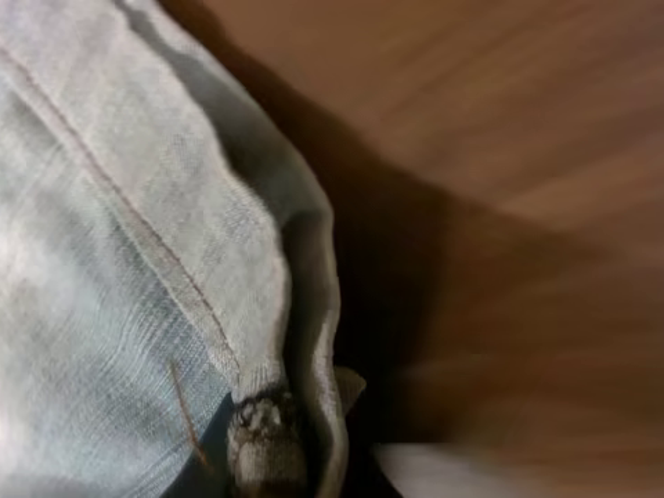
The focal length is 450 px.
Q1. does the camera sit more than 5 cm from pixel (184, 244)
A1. yes

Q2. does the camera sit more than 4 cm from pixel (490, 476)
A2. yes

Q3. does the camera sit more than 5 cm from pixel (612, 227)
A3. yes

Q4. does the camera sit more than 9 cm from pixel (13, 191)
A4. yes

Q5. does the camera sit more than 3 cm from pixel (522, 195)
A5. yes

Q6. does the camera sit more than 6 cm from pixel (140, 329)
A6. yes

